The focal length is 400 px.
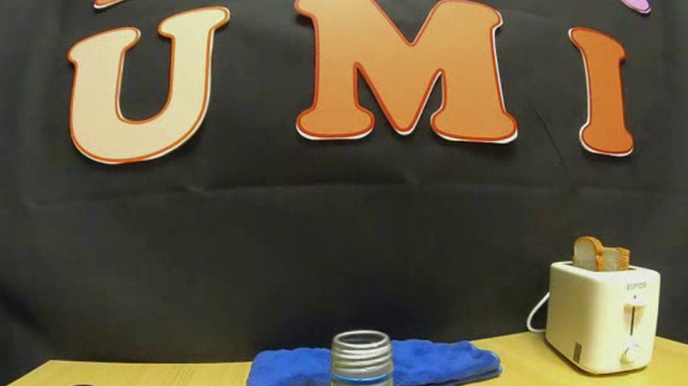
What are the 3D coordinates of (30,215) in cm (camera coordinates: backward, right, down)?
(-51.0, -51.8, 1.6)

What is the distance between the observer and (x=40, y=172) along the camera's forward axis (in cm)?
52.4

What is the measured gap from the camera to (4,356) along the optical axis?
0.470m

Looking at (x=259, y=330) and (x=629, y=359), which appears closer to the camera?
(x=629, y=359)

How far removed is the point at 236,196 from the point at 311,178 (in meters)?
0.112

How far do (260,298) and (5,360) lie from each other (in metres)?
0.535

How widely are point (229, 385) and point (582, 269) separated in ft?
1.795

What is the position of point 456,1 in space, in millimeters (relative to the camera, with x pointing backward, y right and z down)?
(-630, 208, -407)

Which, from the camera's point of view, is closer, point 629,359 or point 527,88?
point 629,359

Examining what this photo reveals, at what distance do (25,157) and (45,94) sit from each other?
14.0cm

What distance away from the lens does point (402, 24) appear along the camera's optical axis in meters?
0.613

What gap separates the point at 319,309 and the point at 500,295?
0.316 m

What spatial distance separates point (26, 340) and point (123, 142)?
438mm

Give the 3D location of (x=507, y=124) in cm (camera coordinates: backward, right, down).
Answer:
(-61.2, 26.9, -13.8)

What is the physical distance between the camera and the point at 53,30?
0.592m

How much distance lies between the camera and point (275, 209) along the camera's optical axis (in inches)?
22.17

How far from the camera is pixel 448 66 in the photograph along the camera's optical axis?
23.97 inches

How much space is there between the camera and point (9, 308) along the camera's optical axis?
0.484 m

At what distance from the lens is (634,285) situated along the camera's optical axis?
1.368ft

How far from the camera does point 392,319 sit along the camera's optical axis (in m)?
0.596
